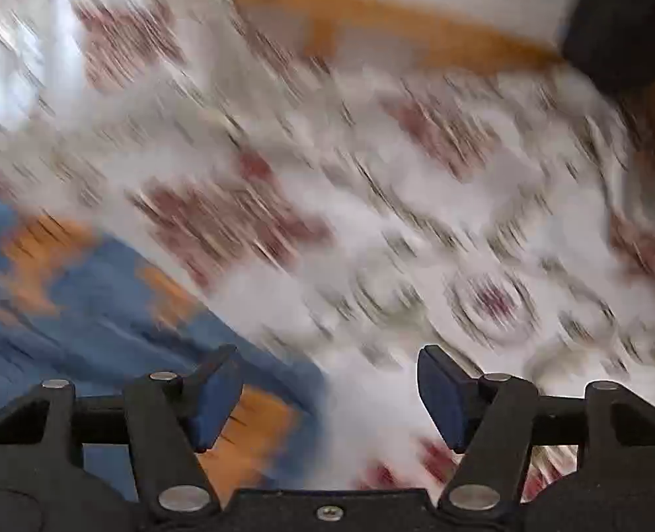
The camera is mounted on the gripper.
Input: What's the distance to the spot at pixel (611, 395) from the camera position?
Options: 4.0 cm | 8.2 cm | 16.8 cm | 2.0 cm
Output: 8.2 cm
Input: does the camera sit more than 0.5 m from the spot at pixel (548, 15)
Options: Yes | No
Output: Yes
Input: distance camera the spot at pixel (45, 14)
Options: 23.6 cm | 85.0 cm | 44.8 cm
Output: 44.8 cm
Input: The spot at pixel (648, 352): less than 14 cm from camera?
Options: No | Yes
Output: No
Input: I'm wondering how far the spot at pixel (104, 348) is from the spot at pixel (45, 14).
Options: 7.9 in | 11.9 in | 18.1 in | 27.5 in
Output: 18.1 in
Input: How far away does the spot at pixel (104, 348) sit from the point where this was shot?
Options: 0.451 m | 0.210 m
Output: 0.210 m
